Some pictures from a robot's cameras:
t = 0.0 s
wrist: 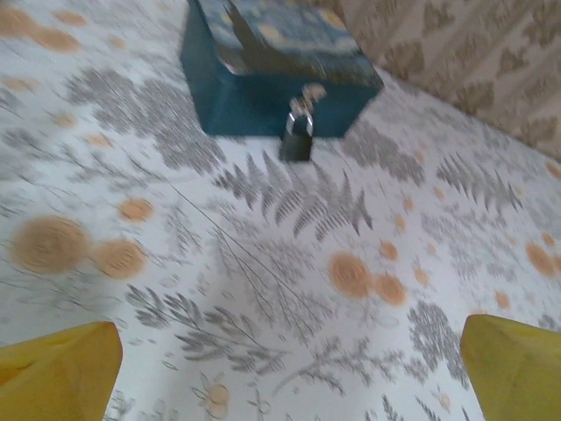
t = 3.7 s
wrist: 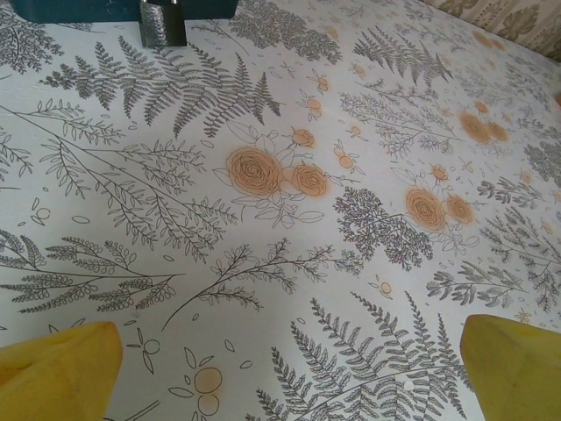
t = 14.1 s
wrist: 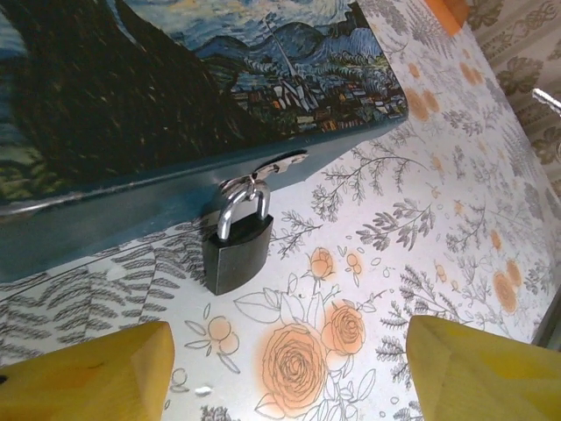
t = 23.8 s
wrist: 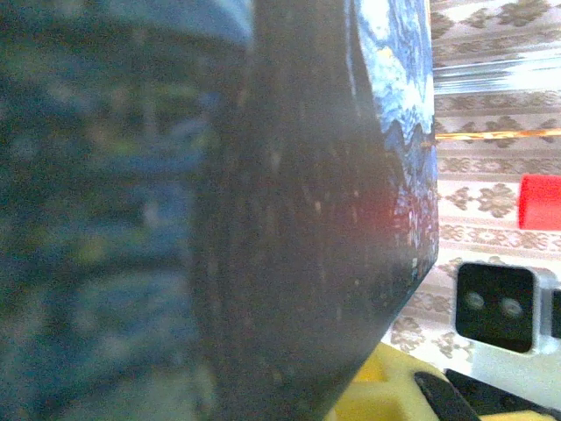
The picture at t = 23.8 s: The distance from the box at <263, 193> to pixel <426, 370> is five centimetres.
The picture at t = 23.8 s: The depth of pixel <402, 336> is sixty-six centimetres.
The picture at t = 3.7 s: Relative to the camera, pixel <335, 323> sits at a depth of twenty centimetres.
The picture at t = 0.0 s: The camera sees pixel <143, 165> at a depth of twenty-seven centimetres.
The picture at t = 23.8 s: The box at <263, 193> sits five centimetres from the camera.
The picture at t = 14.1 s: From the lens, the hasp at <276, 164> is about eleven centimetres away.
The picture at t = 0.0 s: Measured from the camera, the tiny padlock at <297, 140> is thirty-two centimetres away.
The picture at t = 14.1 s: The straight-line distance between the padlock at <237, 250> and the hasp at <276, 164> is four centimetres.
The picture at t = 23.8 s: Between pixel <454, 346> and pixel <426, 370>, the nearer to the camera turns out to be pixel <426, 370>.
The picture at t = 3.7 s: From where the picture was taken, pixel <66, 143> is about nineteen centimetres away.
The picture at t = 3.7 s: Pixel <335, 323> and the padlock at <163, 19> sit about twenty-three centimetres from each other.
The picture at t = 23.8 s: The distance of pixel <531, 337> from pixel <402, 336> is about fifty-four centimetres.
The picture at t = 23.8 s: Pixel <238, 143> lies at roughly five centimetres from the camera.
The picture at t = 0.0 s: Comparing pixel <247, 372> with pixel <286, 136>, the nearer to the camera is pixel <247, 372>.
